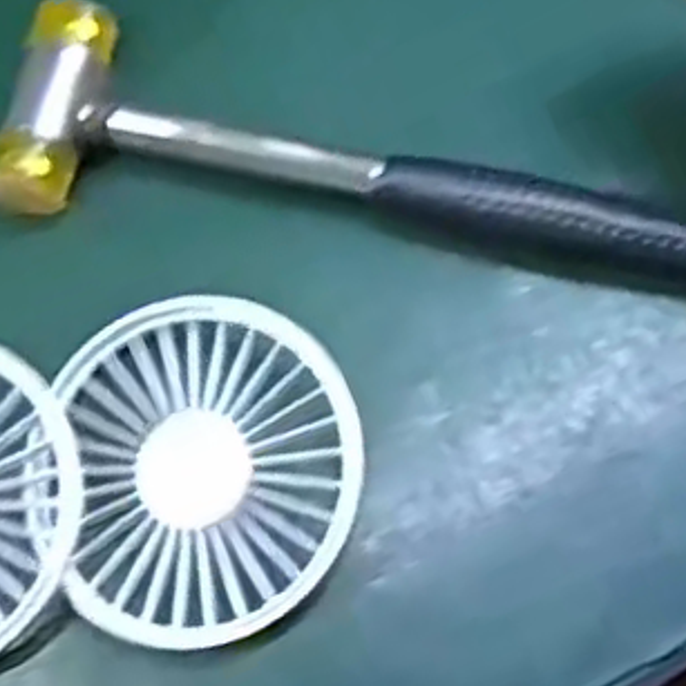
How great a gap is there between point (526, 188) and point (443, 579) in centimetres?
11.0

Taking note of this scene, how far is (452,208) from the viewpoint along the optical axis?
368 mm

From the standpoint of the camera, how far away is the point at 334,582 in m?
0.358

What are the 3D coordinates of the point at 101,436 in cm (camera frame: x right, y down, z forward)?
(-6.5, 2.5, 35.0)

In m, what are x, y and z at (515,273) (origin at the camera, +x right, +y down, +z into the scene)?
(0.049, -0.020, 0.376)

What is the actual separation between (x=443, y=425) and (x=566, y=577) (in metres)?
0.053

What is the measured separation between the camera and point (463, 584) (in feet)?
1.174

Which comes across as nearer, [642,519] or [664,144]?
[642,519]

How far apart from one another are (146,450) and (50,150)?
0.292ft

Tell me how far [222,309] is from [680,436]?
13.0cm

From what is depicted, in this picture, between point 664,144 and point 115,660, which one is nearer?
point 115,660

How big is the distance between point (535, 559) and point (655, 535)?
3.3 cm

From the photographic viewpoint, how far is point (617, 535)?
0.356 meters

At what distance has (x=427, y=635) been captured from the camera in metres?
0.355

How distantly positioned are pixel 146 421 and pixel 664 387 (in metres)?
0.143

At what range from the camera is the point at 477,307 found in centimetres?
37.6

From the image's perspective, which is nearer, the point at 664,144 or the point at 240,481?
the point at 240,481

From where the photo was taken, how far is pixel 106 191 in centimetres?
39.2

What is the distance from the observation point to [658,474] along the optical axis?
36.0cm

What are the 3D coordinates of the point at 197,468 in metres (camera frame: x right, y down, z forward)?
(-0.038, 0.033, 0.345)

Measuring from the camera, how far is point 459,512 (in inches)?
14.26
